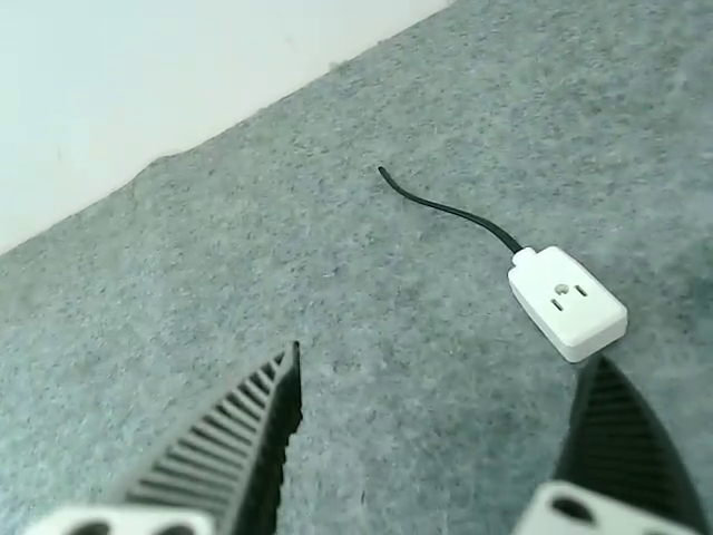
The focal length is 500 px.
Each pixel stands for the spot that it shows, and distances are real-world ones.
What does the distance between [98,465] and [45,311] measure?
162 mm

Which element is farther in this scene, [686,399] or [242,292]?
[242,292]

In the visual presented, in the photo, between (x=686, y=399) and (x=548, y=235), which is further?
(x=548, y=235)

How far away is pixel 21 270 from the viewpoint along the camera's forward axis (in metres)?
0.441

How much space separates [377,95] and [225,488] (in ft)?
1.227

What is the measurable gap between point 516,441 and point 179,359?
20.2cm

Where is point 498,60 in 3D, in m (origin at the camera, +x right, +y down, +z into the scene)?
(0.108, -0.154, 0.378)

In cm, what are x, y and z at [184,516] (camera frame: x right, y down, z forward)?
(-2.5, 3.7, 7.4)

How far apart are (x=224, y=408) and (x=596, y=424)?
0.070 m

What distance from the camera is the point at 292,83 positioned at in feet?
1.553

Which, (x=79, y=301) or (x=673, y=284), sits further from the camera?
(x=79, y=301)

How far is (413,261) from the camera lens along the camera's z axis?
29.2 centimetres

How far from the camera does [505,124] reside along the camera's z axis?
33.4cm

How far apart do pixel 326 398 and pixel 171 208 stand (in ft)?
0.777

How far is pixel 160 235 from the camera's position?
1.303ft

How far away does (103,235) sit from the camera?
42.7 centimetres

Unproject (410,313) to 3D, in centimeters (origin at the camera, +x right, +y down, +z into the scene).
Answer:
(3.1, 2.5, 27.2)

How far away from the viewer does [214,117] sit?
469mm

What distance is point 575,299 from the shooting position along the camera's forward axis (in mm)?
223

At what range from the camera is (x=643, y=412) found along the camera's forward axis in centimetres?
9.5

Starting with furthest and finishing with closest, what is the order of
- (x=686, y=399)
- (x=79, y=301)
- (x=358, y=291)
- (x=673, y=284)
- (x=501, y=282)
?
(x=79, y=301)
(x=358, y=291)
(x=501, y=282)
(x=673, y=284)
(x=686, y=399)

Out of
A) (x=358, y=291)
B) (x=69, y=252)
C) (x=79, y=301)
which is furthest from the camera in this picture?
(x=69, y=252)

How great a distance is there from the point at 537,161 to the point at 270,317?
0.187 meters
